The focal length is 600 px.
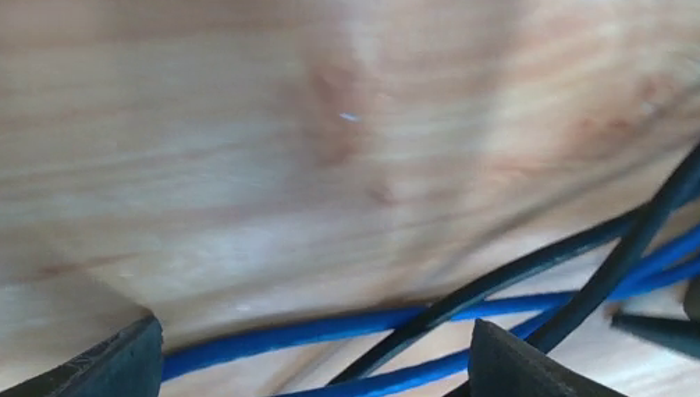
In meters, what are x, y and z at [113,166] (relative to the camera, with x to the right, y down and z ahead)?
(-0.045, -0.006, 0.112)

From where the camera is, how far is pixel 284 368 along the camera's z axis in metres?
0.183

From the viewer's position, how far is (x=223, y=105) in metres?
0.114

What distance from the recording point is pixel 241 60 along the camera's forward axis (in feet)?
0.362

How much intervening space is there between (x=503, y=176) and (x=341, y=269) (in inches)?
1.97

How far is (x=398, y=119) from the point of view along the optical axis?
136mm

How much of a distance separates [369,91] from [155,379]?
8.3 centimetres

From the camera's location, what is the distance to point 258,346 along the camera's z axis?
165mm

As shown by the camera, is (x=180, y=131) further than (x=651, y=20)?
No

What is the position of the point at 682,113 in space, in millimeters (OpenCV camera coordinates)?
(96, -24, 181)

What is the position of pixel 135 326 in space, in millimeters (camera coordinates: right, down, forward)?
(-47, 28, 129)

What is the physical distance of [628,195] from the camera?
0.201 m

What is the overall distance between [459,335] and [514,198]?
64mm

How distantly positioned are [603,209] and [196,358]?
0.136m

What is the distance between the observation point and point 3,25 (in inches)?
3.52

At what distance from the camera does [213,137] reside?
0.387 ft

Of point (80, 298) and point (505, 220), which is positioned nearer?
point (80, 298)

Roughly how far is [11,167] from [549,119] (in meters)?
0.123

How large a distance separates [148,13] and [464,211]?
101mm

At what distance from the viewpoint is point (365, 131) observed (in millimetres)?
134

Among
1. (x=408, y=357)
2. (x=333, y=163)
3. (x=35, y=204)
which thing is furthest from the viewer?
(x=408, y=357)

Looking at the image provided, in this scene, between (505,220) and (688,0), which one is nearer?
(688,0)

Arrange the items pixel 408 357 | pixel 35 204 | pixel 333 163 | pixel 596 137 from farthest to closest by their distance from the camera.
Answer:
pixel 408 357
pixel 596 137
pixel 333 163
pixel 35 204
